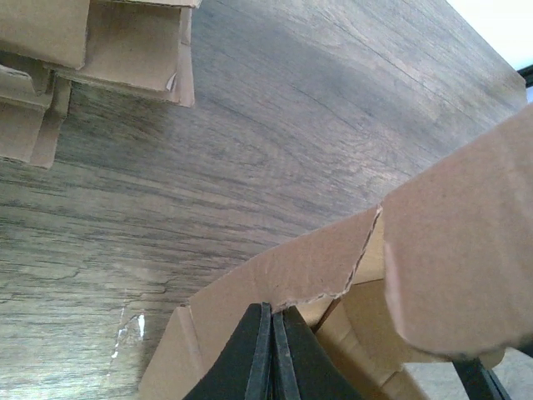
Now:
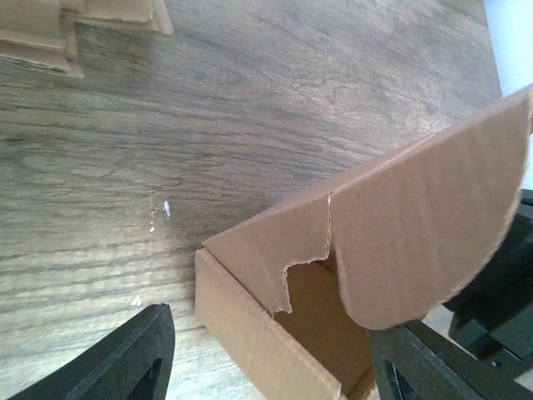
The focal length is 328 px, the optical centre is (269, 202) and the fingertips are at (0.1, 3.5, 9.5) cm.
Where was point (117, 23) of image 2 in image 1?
[122, 88]
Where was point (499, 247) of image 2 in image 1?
out of view
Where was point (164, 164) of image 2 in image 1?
[150, 264]
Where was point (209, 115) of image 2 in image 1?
[220, 202]
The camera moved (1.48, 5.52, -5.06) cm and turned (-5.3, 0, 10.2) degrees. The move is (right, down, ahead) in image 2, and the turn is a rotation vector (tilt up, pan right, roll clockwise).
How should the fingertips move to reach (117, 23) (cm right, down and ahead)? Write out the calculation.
Match in image 1: (122, 88)
Lens distortion: small
Without the rotation = (122, 88) rotated by (5.3, 0, -10.2) degrees = (96, 82)
Shift in y = 82 - 23 = 59 px
Pixels from centre = 82 - 202 = -120 px
Depth = (focal length × move down - pixels from centre × move ahead) / shift = (328 × 5.52 - (-120) × (-5.06)) / 59 = (1810.56 - 607.2) / 59 = 1203.36 / 59 = 20.4 cm
Right of the camera ≈ -9.6 cm
Down from the camera ≈ -11.4 cm
From the fingertips = (right, down, depth) - fingertips = (-9.6, -11.4, 20.4) - (0.1, 3.5, 9.5) = (-9.7, -14.9, 10.9) cm
Between the fingers? no
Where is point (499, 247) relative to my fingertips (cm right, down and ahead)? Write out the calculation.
Match in image 1: out of view, so can't triangulate
Estimated depth ≈ 15.4 cm
Right of the camera = (x - centre x) × depth / focal length = (499 - 269) × 15.4 / 328 = 10.8 cm
Down from the camera = (y - centre y) × depth / focal length = (247 - 202) × 15.4 / 328 = 2.1 cm
From the fingertips = (right, down, depth) - fingertips = (10.8, 2.1, 15.4) - (0.1, 3.5, 9.5) = (10.7, -1.4, 5.9) cm
Between the fingers? no
